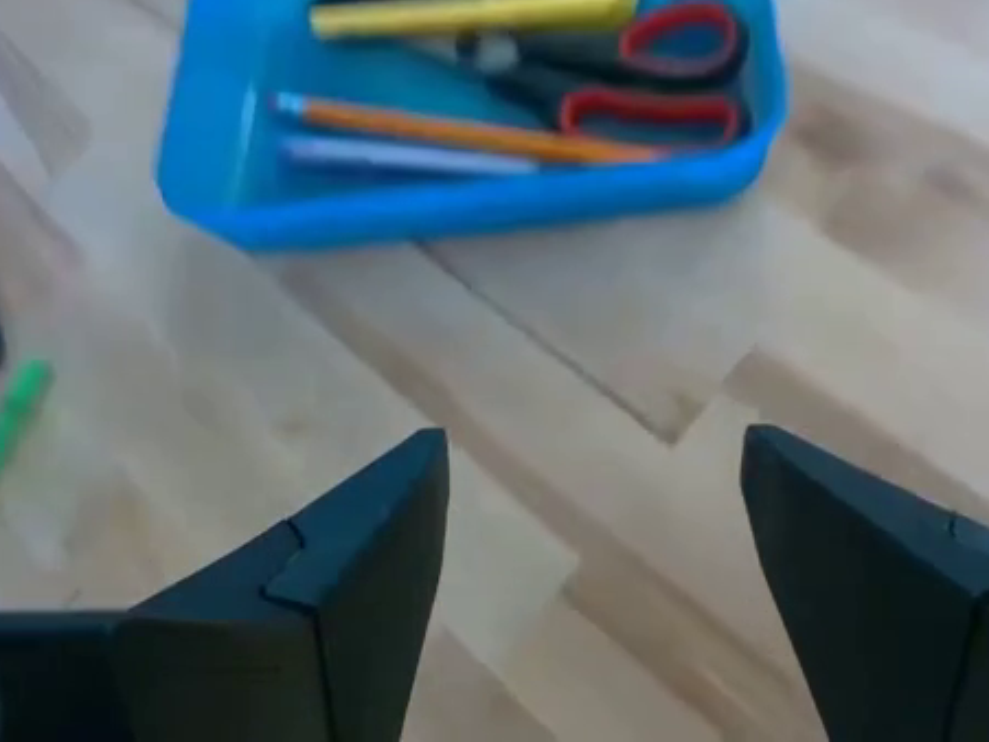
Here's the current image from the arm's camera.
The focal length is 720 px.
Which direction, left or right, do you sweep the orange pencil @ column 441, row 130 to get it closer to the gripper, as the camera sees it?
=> right
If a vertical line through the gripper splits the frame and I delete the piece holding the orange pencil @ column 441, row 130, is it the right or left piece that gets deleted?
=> left
